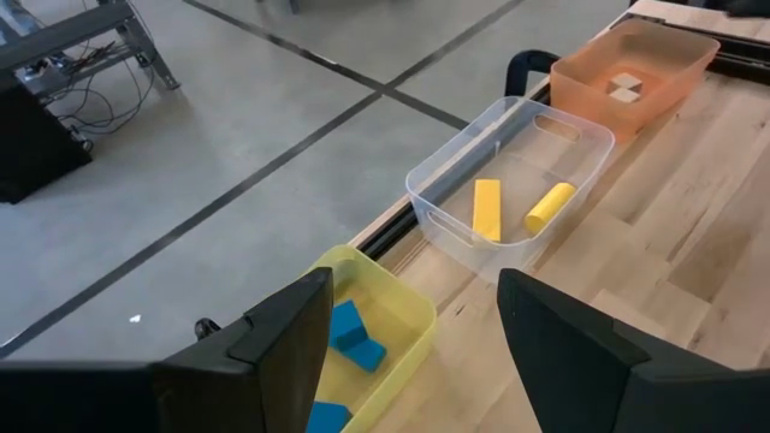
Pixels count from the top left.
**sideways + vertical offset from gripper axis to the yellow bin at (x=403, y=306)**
0.4 cm to the right / 15.0 cm down.

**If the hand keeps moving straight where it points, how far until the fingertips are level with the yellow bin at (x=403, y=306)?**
22.7 cm.

